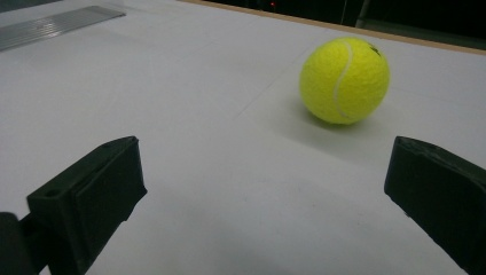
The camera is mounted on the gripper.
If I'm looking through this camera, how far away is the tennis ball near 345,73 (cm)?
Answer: around 16.7 cm
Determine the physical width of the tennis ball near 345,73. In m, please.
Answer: around 0.060 m
